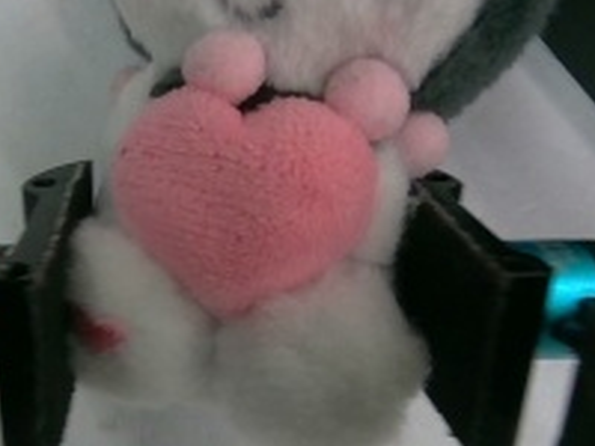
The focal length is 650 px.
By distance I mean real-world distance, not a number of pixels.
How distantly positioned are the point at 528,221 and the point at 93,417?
0.09m

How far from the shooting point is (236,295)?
7.2cm

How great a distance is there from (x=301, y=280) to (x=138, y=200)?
0.066 ft

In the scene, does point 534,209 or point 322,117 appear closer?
point 322,117

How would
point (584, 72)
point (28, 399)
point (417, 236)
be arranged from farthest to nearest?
point (584, 72) > point (417, 236) > point (28, 399)

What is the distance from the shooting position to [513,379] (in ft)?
0.26

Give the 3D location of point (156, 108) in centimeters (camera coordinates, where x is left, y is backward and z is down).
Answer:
(1.5, -6.8, -1.2)

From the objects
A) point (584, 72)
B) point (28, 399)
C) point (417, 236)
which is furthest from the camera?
point (584, 72)

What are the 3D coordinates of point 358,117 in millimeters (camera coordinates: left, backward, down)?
(-6, -69, -11)

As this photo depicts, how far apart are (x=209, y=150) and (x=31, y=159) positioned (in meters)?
0.06

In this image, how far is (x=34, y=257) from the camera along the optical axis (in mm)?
67

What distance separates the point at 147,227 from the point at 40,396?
0.072ft

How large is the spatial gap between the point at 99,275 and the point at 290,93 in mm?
29

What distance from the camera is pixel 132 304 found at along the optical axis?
0.07m

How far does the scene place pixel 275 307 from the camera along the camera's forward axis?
73 millimetres

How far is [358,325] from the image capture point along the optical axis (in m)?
0.08

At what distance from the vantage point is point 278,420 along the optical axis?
0.07 metres

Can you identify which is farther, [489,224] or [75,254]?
[489,224]

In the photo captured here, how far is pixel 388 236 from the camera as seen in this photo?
8.1 centimetres

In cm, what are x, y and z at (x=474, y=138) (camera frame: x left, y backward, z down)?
(-3.2, -13.0, -1.6)

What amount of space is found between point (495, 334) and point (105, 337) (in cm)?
4.3

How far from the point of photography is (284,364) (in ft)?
0.24
